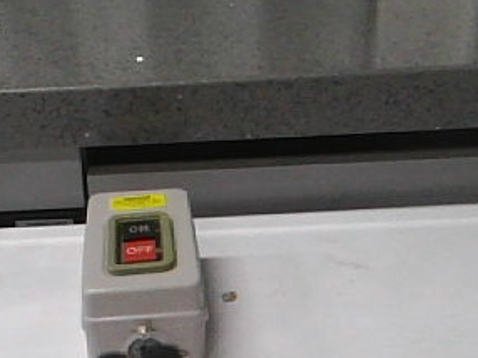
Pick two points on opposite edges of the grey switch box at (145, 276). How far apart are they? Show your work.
Real size ≈ 5.6 cm
Edge pixels: (82, 276), (201, 276)
Apparent size = 201 - 82 = 119 px
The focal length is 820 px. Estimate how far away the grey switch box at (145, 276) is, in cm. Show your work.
Depth = focal length * real size / apparent size = 820 * 5.6 / 119 = 38.6 cm
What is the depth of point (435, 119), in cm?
49.0
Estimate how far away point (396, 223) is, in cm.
51.0
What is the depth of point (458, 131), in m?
0.513
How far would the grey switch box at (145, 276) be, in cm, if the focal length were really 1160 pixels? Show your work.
Depth = focal length * real size / apparent size = 1160 * 5.6 / 119 = 54.6 cm
